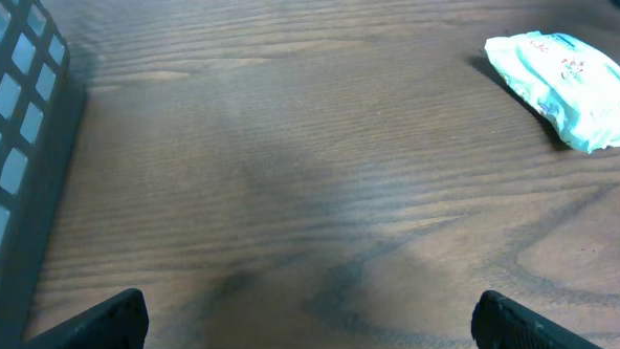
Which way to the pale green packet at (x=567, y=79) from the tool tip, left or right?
right
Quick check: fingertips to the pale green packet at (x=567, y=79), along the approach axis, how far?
roughly 17.5 cm
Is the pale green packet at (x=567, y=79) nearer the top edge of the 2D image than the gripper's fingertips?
yes
